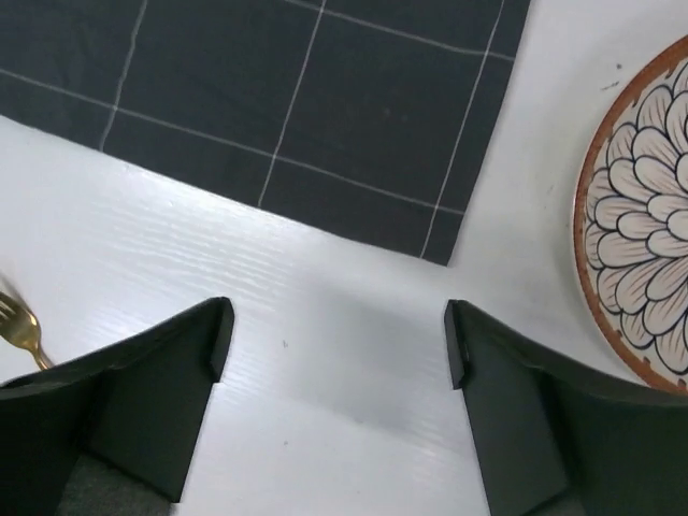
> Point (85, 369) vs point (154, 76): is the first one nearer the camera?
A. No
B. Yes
B. Yes
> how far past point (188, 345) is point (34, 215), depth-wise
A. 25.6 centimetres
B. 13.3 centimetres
B. 13.3 centimetres
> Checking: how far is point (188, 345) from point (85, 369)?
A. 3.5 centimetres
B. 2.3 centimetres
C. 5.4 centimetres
A. 3.5 centimetres
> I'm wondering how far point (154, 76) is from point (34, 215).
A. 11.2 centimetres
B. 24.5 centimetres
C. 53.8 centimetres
A. 11.2 centimetres
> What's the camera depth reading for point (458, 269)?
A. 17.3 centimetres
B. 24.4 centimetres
B. 24.4 centimetres
